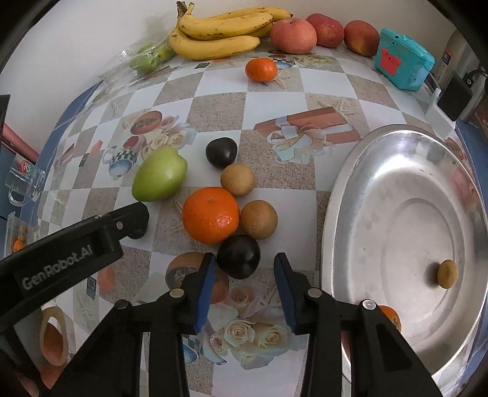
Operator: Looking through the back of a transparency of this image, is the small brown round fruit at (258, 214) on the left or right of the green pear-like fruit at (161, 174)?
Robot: left
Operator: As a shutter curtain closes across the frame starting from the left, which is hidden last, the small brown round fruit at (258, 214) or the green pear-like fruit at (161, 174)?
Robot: the small brown round fruit
